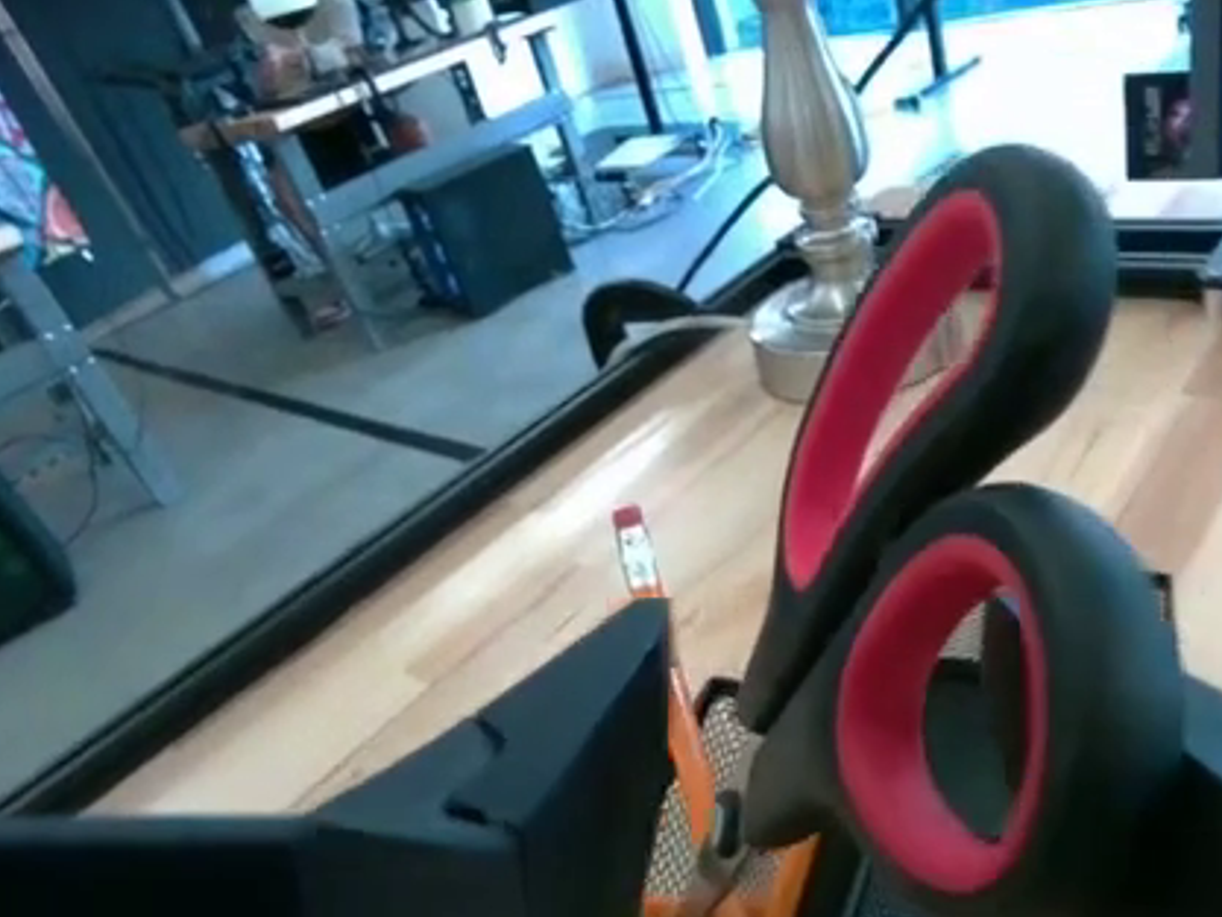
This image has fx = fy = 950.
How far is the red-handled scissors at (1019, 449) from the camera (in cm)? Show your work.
Real size ≈ 6.3 cm
Opposite edges: (919, 908), (1080, 175)
Size in pixels = √((1080 − 919)² + (908 − 175)²) = 750 px
Distance from the camera = focal length × real size ÷ size in pixels = 950 × 6.3 ÷ 750 = 8.0 cm
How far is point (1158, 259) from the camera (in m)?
0.558
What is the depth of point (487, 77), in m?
3.718
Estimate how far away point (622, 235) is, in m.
3.694
